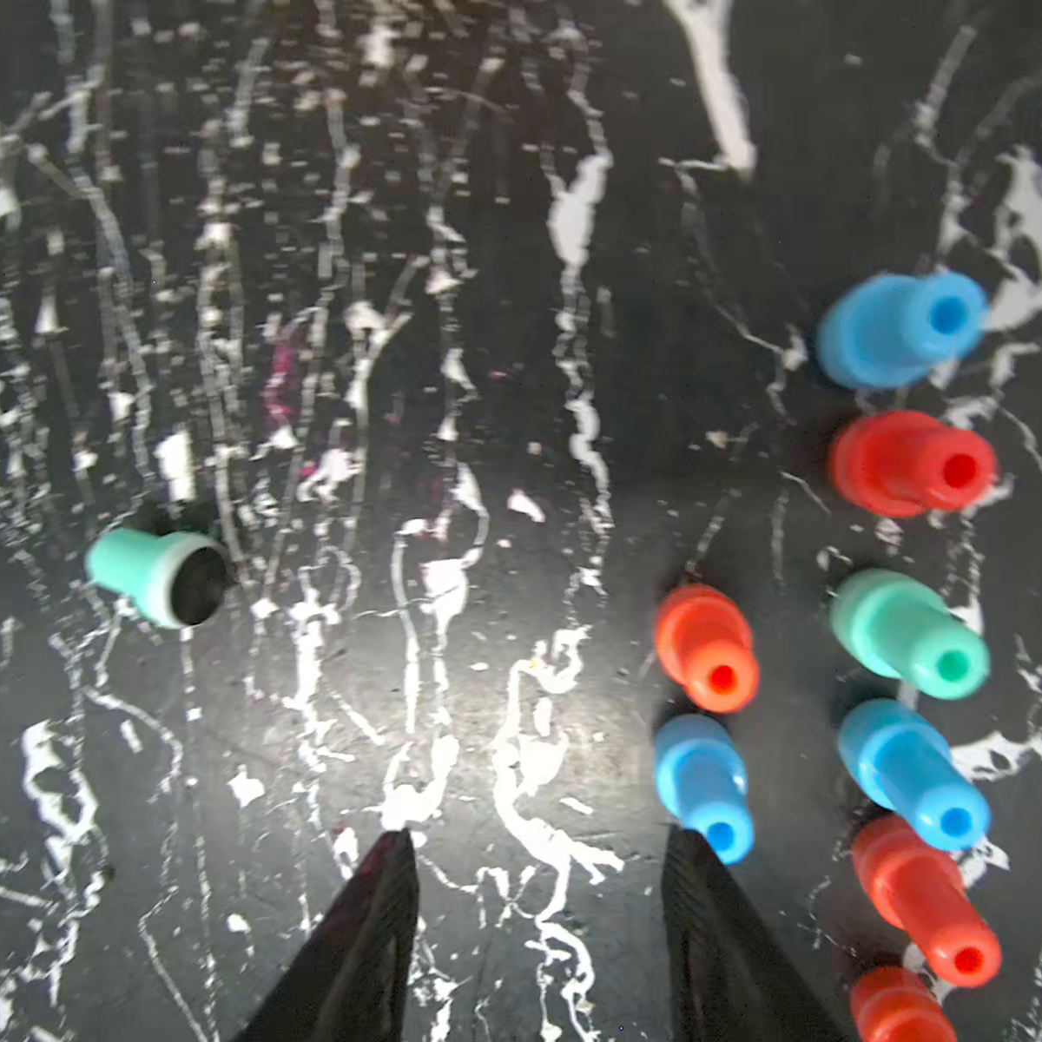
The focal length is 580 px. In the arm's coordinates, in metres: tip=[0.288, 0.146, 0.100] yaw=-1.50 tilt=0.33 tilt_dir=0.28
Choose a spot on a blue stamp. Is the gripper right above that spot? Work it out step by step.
Blue stamp: at (702, 786)
Where the gripper would land: (568, 657)
Error right in the picture ≈ 0.038 m
Error up in the picture ≈ -0.022 m
Picture right, in the arm's axes = (cos(yaw), sin(yaw)) = (cos(-1.50), sin(-1.50)) = (0.071, -0.997)
Picture up, in the arm's axes = (-sin(yaw), cos(yaw)) = (0.997, 0.071)
Move = error right · picture right + error up · picture up = 0.038 · (0.071, -0.997) + (-0.022) · (0.997, 0.071) = (-0.019, -0.039) m
Goal = tip + move = (0.288, 0.146) + (-0.019, -0.039) = (0.269, 0.107) m
Distance to move = √((-0.019)² + (-0.039)²) = 0.043 m
Lined up (within 0.02 m)? 0.043 ≥ 0.02, so no
